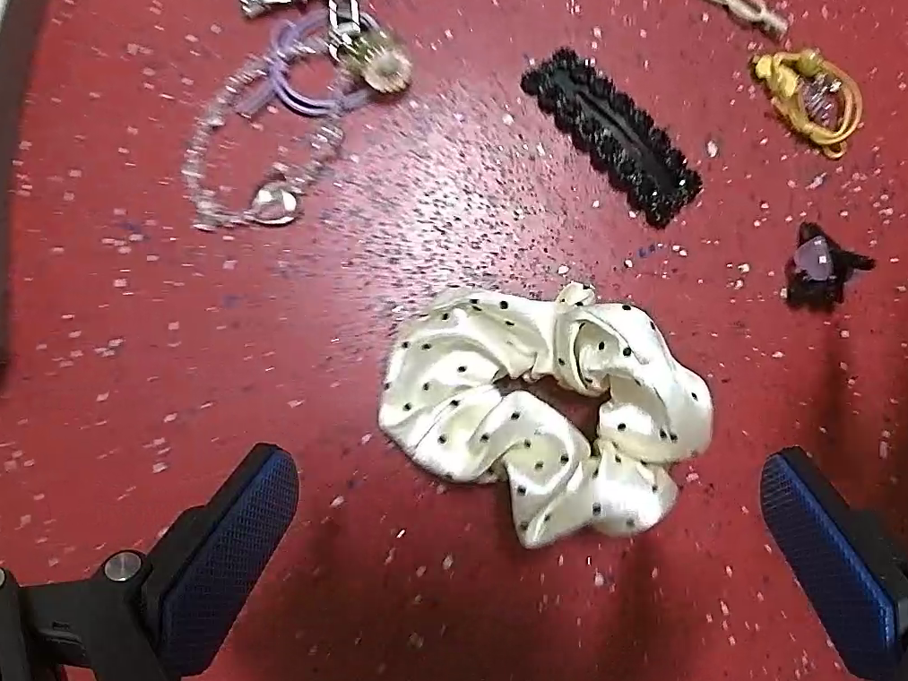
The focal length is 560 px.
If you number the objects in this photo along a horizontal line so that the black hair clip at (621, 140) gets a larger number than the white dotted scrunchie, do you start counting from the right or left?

left

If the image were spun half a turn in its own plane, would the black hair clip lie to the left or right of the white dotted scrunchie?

left

